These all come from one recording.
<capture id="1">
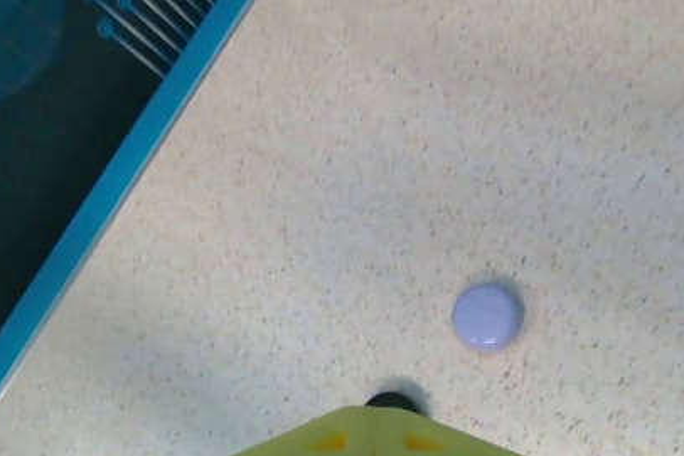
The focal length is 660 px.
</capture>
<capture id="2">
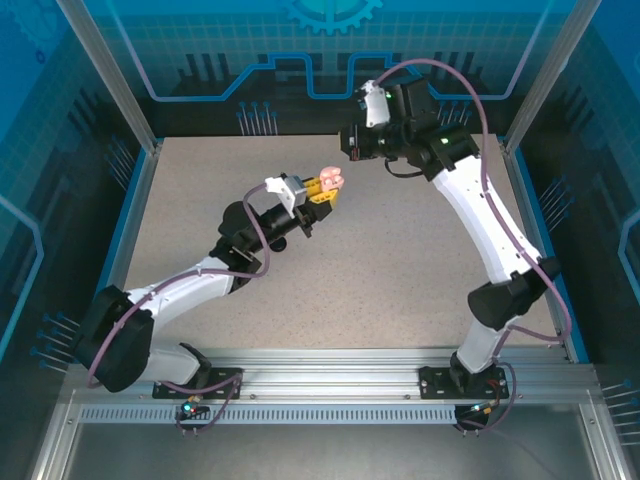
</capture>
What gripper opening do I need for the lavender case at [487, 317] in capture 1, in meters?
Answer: 0.051 meters
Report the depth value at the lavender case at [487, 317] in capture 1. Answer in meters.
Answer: 0.461 meters
